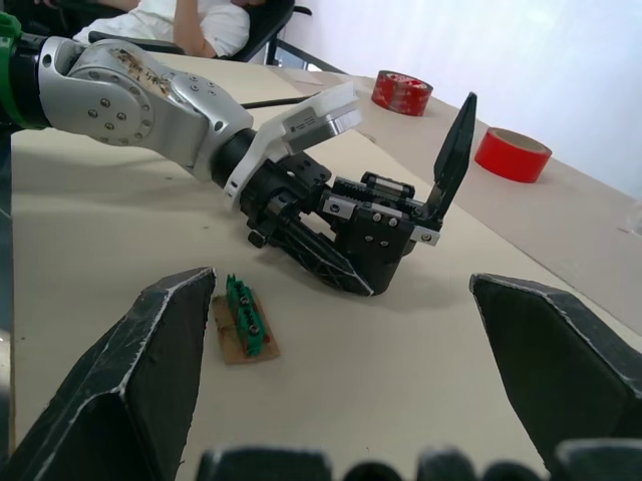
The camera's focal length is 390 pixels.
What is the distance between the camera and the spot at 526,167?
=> 55.5 cm
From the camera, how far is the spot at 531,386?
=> 7.9 cm
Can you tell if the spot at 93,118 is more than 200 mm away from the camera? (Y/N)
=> Y
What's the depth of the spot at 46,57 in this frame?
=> 23.8 cm
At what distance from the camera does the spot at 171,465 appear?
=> 7.0 cm
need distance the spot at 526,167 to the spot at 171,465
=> 59.3 cm
